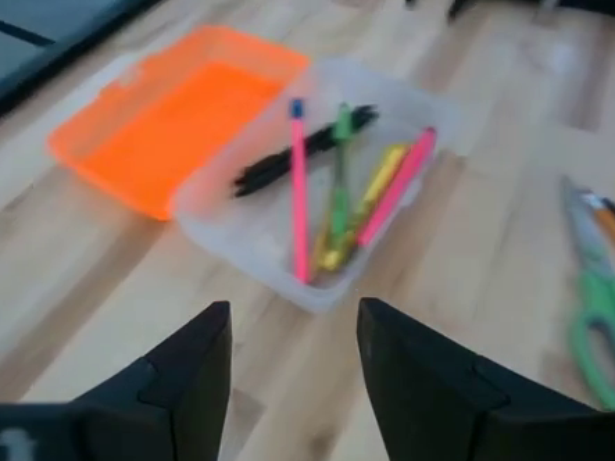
Point (361, 195) — depth? Round it. Answer: 36 centimeters
Give me the range from the camera to point (140, 192). Round it. Answer: 35 centimeters
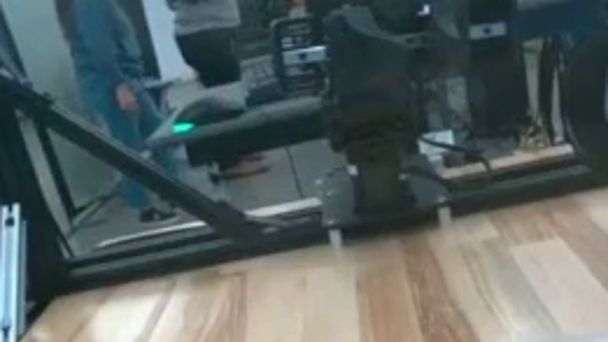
Point (33, 171) — depth? Round it. Answer: 76 centimeters
Give me the range from the camera to point (38, 150). Round it. Answer: 76 centimeters
